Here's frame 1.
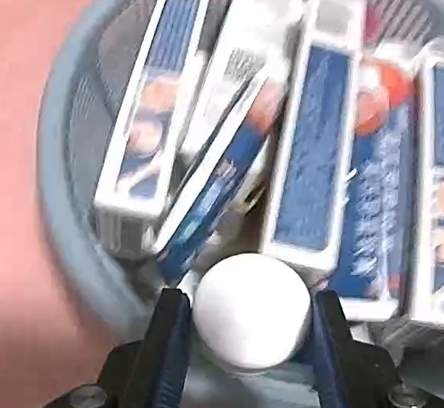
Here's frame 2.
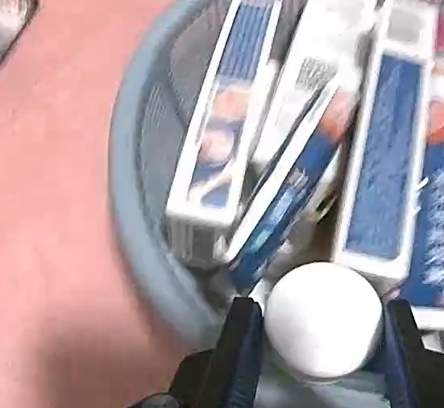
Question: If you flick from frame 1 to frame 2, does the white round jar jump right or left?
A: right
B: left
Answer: A

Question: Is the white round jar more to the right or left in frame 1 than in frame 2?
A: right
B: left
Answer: B

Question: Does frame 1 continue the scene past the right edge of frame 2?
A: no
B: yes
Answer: B

